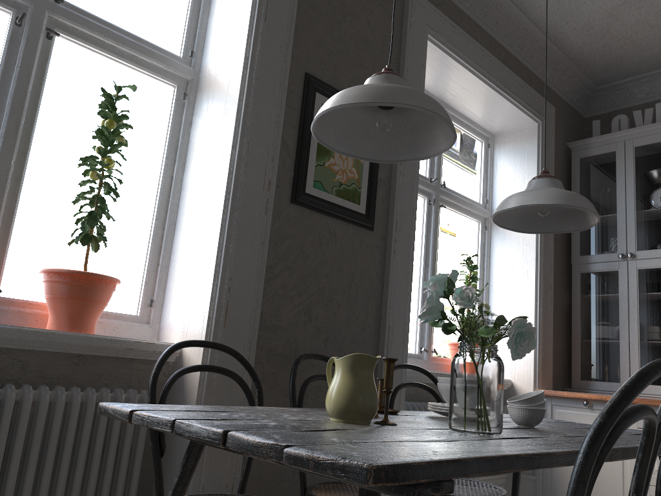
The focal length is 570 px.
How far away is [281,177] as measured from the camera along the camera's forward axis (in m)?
2.44

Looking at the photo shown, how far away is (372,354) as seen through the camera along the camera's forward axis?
8.97 ft

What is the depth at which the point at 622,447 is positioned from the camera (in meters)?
1.41

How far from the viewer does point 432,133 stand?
1.57 m

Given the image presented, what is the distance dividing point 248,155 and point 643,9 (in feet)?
9.64

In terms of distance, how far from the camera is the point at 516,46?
13.3 feet

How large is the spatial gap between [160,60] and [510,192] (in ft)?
8.88

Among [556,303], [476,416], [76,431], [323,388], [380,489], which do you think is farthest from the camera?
[556,303]

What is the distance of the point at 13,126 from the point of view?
6.72 feet

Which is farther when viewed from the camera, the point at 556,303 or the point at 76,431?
the point at 556,303

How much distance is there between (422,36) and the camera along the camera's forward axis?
3.22 meters

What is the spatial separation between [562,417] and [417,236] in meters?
6.03

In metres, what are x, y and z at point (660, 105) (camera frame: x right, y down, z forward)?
(2.22, -1.03, 4.15)

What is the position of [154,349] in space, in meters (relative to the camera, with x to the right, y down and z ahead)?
(-0.75, 0.38, 2.13)

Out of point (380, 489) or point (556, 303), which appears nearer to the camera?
point (380, 489)

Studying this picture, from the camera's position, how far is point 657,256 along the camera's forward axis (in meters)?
3.86

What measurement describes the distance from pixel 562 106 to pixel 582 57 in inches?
16.6

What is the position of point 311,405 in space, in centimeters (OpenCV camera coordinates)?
(-19, 67, 244)

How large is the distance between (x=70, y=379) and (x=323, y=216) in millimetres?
1202

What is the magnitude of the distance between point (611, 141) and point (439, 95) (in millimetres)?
1391

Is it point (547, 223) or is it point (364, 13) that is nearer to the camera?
point (547, 223)

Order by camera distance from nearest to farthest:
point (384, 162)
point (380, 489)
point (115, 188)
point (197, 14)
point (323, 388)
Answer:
point (380, 489) < point (384, 162) < point (115, 188) < point (323, 388) < point (197, 14)

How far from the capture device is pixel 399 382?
2810mm
